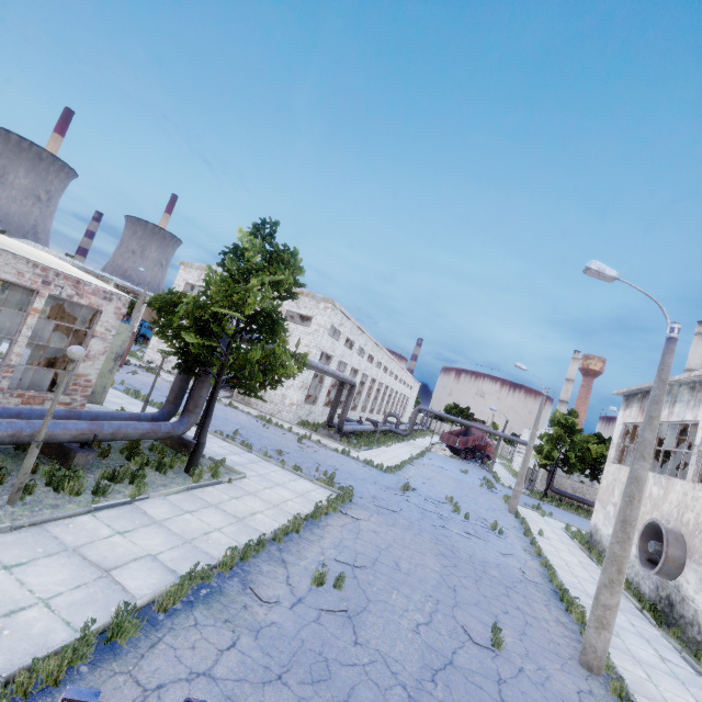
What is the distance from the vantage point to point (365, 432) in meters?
39.0

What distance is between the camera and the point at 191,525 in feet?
28.8

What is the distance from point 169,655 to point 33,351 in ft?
45.0

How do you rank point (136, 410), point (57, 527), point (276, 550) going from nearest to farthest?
point (57, 527) < point (276, 550) < point (136, 410)

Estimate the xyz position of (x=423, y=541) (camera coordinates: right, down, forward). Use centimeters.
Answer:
(275, 717, 1322)

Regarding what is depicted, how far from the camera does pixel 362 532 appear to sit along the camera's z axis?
12055 millimetres

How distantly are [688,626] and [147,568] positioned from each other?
678 inches

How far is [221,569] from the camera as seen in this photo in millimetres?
7402

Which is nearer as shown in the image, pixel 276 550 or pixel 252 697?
pixel 252 697

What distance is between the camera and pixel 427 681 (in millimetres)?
6336

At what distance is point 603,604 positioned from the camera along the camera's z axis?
8.57 meters

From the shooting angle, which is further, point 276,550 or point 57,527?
point 276,550

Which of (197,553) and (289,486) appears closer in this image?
(197,553)

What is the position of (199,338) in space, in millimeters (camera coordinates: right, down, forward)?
(-4788, -398, 11062)

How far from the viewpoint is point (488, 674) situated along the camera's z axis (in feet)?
23.3

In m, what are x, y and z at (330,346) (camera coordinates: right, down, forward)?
(-1.93, -0.47, 33.34)

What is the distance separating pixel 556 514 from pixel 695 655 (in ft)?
67.7

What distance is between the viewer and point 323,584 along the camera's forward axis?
8109 millimetres

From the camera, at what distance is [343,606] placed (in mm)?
7535

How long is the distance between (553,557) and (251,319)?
58.7ft

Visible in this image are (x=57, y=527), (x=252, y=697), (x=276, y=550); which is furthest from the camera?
(x=276, y=550)

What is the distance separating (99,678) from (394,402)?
6462 cm

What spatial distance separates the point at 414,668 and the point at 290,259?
37.5 ft
